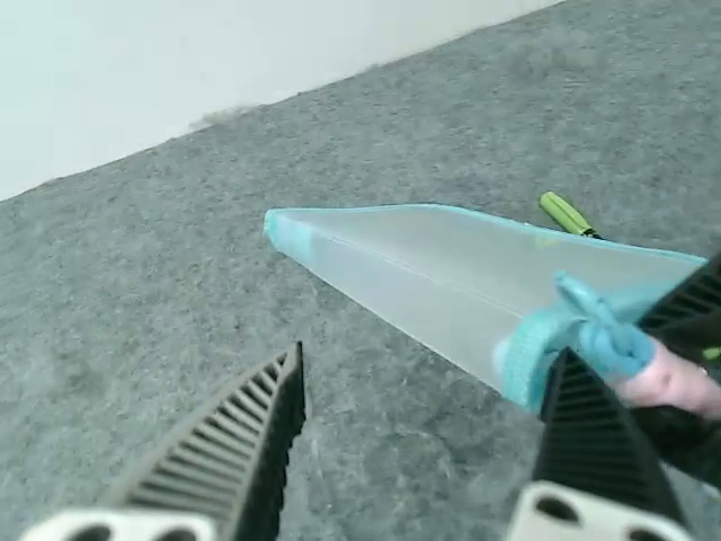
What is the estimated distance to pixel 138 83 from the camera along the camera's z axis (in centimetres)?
36.6

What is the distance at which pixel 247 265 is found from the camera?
0.285 m

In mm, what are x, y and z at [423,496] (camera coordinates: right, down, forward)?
(31, 100, 228)

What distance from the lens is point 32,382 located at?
0.885ft

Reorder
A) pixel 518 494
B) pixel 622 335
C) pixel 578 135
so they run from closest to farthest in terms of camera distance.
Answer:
pixel 622 335, pixel 518 494, pixel 578 135

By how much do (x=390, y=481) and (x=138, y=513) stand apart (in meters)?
0.174

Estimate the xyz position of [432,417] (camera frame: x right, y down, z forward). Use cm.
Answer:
(3.8, 7.0, 24.3)

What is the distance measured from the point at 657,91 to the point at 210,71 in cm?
30.1

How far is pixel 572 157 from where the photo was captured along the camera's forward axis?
30.7cm

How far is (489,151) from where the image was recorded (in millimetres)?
311

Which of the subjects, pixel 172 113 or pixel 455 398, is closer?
pixel 455 398

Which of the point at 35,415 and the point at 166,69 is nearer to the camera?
the point at 35,415

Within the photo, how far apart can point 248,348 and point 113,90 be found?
22.9cm

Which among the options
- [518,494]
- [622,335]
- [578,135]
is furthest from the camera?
[578,135]

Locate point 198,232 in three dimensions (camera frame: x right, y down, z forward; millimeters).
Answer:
(-91, -23, 301)

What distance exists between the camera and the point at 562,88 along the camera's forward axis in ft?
1.083

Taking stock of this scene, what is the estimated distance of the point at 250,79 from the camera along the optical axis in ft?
1.218

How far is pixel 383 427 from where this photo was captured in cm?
24.1

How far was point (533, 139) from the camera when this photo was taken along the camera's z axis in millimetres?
314

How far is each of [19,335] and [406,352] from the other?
8.43 inches

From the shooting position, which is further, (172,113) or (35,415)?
(172,113)

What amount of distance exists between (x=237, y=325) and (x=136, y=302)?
0.062 meters

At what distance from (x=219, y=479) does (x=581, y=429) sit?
6.0 centimetres
